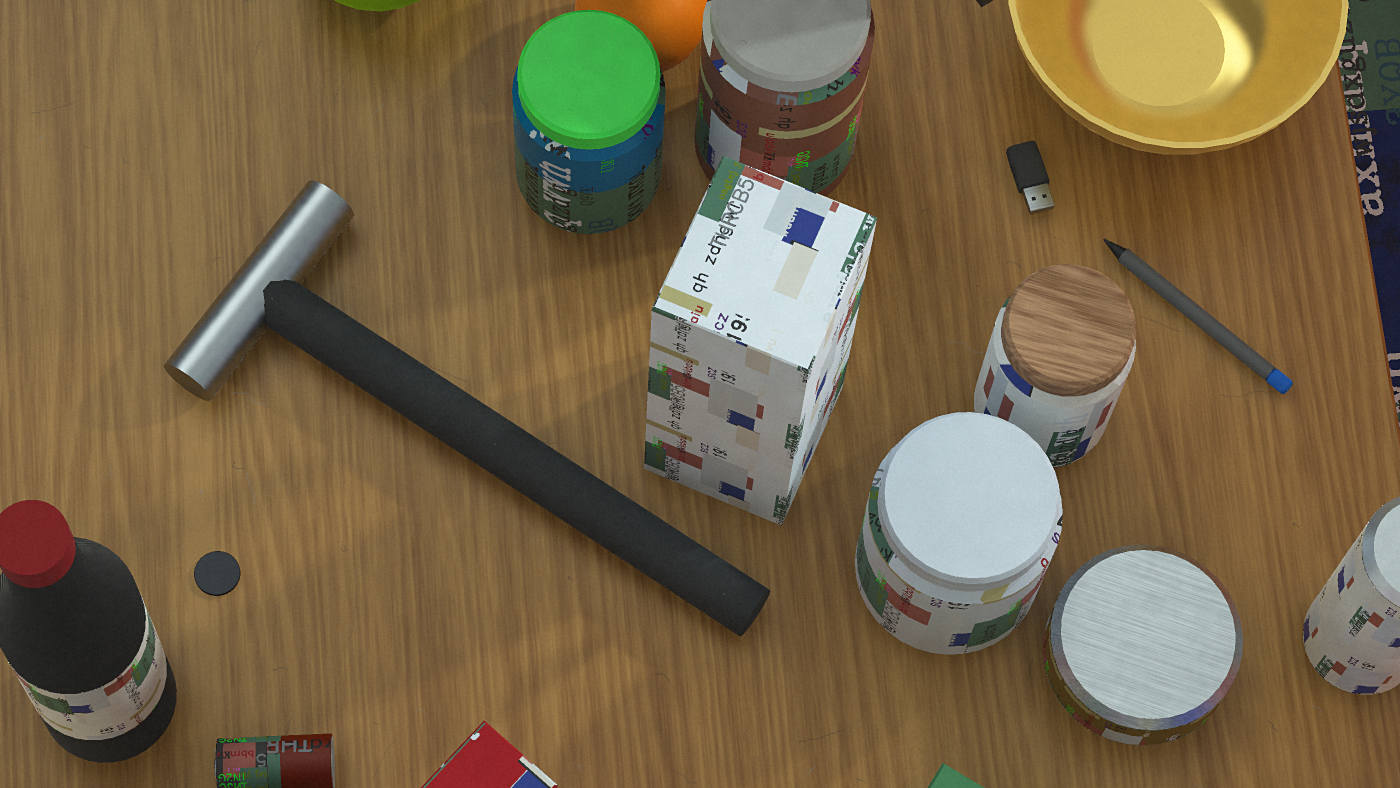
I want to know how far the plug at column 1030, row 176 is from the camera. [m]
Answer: around 1.61 metres
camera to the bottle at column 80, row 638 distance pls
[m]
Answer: around 1.36 metres
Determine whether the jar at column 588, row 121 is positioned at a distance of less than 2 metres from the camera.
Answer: yes
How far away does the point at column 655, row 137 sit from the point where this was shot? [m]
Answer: around 1.54 metres
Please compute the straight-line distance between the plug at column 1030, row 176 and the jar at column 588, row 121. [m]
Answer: around 0.23 metres
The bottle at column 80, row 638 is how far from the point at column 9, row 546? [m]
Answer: around 0.07 metres
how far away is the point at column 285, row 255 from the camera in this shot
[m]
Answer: around 1.57 metres
